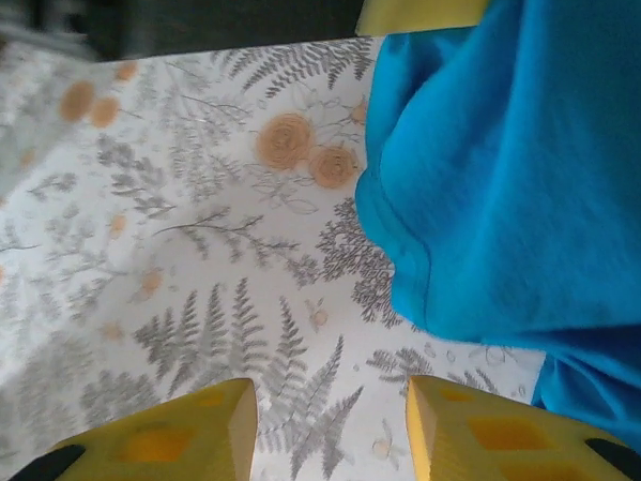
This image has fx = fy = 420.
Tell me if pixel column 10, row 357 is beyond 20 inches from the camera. No.
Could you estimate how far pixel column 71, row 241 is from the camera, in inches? ~12.7 inches.
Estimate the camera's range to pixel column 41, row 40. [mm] ~63 millimetres.
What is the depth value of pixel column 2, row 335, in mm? ~325 millimetres.
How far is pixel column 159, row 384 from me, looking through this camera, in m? ~0.263 metres.
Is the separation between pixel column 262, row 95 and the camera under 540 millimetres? Yes.
